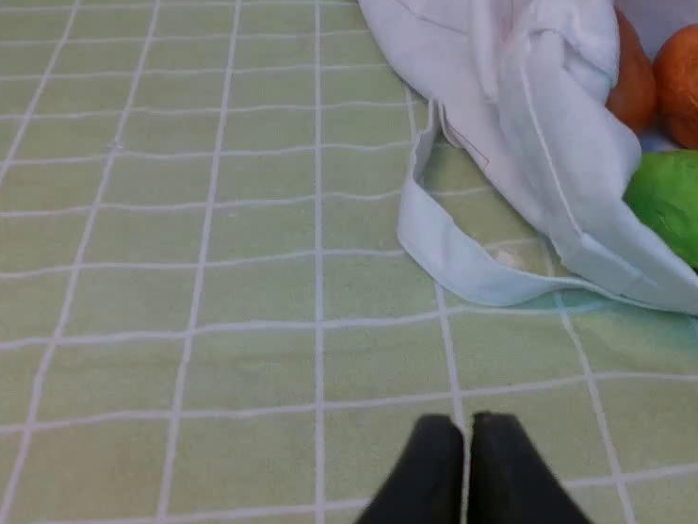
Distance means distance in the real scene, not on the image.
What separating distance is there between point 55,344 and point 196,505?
9.1cm

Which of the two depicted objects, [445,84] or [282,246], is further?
[445,84]

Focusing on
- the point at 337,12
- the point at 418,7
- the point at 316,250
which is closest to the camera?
the point at 316,250

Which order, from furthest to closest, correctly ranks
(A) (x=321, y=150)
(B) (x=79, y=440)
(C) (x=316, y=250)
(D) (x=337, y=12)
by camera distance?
1. (D) (x=337, y=12)
2. (A) (x=321, y=150)
3. (C) (x=316, y=250)
4. (B) (x=79, y=440)

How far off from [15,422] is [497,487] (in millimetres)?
241

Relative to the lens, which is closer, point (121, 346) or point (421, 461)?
point (421, 461)

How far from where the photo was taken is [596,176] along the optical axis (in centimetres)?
26.8

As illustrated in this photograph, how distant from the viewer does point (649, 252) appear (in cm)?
26.3

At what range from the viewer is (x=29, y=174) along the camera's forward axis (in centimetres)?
40.1

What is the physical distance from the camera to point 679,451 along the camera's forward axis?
0.889 ft

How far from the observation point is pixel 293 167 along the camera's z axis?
39.9 cm

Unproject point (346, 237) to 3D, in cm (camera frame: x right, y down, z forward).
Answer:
(-0.1, -1.1, 35.9)

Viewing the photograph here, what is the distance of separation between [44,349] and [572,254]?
0.191 metres

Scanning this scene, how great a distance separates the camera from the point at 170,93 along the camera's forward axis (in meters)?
0.451

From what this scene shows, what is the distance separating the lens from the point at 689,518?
0.831 feet

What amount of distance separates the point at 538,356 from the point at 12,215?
0.748 feet

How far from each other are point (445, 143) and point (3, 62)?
242 mm

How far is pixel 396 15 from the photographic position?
47.0 centimetres

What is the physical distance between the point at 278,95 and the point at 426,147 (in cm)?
9.6

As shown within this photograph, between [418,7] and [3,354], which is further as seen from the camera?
[418,7]

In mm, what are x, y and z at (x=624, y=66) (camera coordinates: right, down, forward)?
(118, -85, 357)

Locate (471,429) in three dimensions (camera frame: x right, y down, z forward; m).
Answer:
(0.038, 0.052, 0.262)

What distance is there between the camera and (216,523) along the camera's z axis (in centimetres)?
26.3
